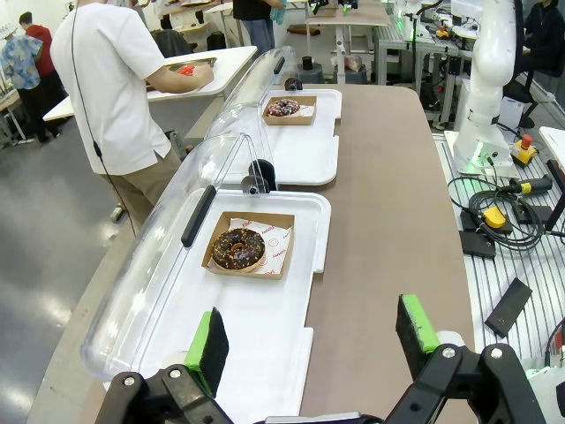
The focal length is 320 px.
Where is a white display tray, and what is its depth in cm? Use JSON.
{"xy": [263, 311], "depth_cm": 48.0}
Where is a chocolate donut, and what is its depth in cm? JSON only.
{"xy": [238, 251], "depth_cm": 54.5}
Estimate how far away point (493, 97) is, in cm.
73.1
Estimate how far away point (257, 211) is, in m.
0.619
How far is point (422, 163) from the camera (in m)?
0.700
